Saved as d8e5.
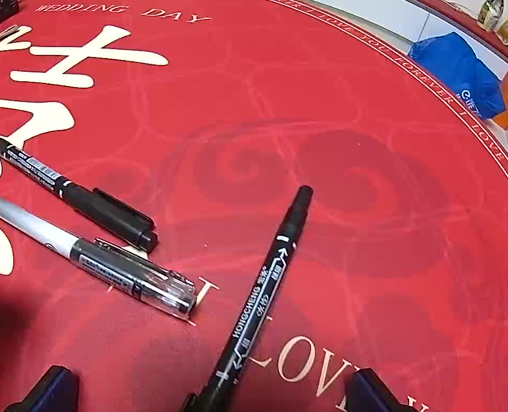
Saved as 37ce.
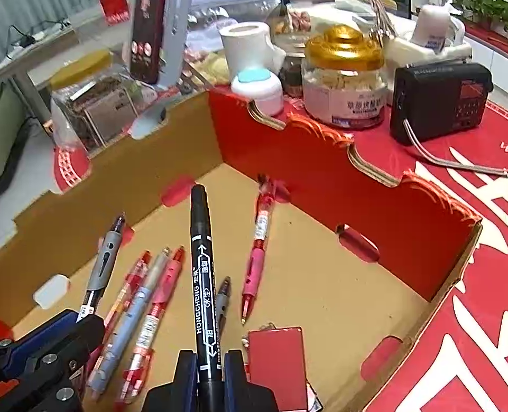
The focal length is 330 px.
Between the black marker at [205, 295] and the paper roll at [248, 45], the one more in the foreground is the black marker.
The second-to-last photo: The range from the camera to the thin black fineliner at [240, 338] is eleven centimetres.
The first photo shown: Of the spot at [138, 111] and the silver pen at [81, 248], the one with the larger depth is the spot at [138, 111].
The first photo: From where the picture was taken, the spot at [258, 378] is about eleven centimetres away.
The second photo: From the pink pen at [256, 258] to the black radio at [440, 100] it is twenty-eight centimetres.
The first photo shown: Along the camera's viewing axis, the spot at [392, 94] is twenty-three centimetres out.
